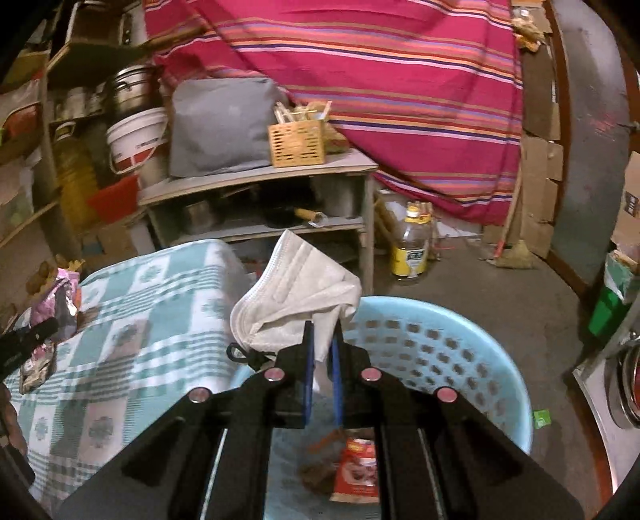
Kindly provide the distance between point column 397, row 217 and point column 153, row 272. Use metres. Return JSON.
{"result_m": 1.06}

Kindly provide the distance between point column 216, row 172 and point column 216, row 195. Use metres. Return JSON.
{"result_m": 0.11}

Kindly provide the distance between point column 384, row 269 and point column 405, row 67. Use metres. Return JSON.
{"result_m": 0.92}

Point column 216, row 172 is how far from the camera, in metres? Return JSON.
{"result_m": 0.74}

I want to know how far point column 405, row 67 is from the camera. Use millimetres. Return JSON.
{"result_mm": 731}

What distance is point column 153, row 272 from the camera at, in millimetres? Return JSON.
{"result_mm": 377}

